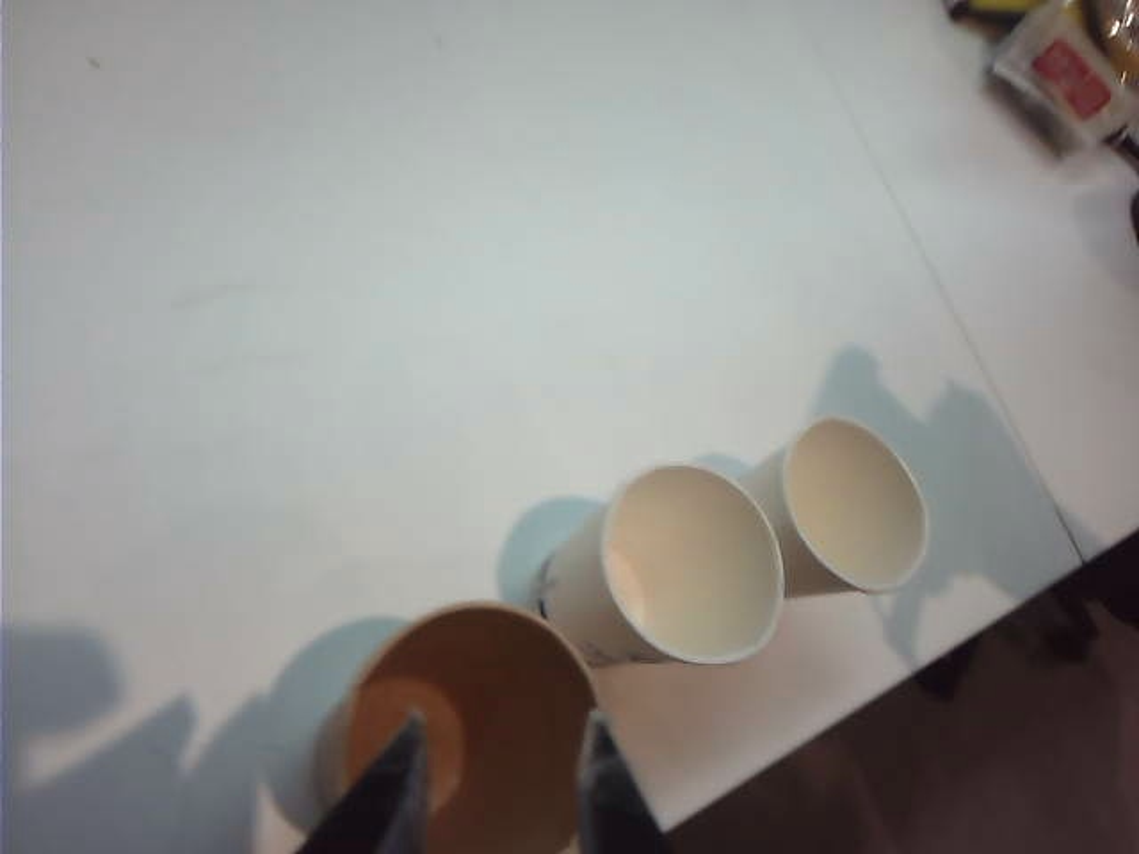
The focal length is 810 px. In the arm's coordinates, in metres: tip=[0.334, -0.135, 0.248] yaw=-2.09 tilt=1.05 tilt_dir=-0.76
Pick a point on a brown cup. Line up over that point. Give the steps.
Brown cup: pixel (472, 721)
Going straight down, the gripper lands at: (293, 818)
Offset right in the image ≈ 0.055 m
Offset up in the image ≈ 0.033 m
Image right, in the arm's axes = (cos(yaw), sin(yaw)) = (cos(-2.09), sin(-2.09)) = (-0.496, -0.868)
Image up, in the arm's axes = (-sin(yaw), cos(yaw)) = (0.868, -0.496)
Move = offset right · image right + offset up · image up = 0.055 · (-0.496, -0.868) + 0.033 · (0.868, -0.496) = (0.001, -0.064) m
Goal = tip + move = (0.334, -0.135) + (0.001, -0.064) = (0.335, -0.199) m
Length of the move = √(0.001² + (-0.064)²) = 0.064 m
Lined up before the move (within 0.02 m)? 0.064 ≥ 0.02, so no
